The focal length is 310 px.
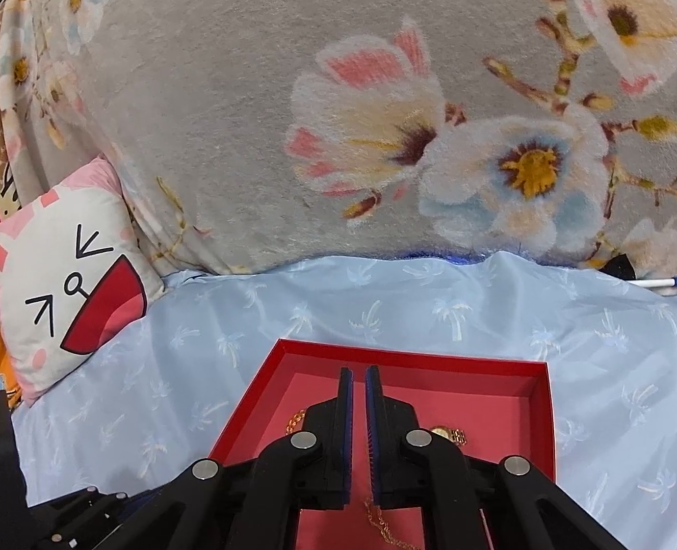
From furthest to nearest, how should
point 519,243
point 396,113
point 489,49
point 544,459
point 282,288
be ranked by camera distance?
1. point 282,288
2. point 519,243
3. point 396,113
4. point 489,49
5. point 544,459

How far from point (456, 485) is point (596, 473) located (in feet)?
0.737

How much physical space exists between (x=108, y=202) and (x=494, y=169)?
60.2 cm

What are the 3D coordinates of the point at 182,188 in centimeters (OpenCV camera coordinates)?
(-22.7, -12.9, 41.0)

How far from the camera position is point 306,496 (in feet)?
0.203

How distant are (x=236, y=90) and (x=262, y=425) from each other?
1.122 ft

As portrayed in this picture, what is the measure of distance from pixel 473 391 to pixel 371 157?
25.2 centimetres

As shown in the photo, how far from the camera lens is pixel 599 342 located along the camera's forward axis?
22.2 cm

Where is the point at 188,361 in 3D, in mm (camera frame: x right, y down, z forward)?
(-185, 102, 347)

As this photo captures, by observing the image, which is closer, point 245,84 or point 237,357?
point 245,84

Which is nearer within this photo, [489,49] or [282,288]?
[489,49]

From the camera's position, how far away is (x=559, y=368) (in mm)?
229

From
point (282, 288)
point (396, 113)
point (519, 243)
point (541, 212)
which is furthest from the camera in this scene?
point (282, 288)

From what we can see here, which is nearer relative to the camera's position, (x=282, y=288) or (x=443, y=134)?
(x=443, y=134)

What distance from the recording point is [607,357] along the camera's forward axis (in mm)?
211

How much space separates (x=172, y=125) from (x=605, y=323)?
553 mm

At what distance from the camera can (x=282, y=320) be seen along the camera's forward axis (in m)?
0.369

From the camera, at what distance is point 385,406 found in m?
0.091

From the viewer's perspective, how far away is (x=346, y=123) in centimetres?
29.5

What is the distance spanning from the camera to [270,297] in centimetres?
40.5

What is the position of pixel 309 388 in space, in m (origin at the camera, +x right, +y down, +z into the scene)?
(-0.030, 0.111, 0.295)

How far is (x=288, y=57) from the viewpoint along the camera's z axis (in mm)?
254

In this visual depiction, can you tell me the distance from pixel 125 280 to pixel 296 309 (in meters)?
0.315
